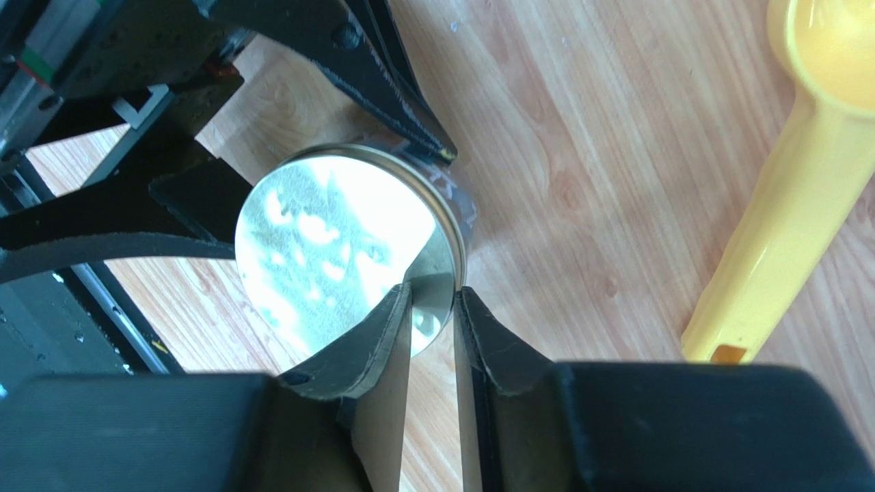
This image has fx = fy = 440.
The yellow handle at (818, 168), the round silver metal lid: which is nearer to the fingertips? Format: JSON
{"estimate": "round silver metal lid"}
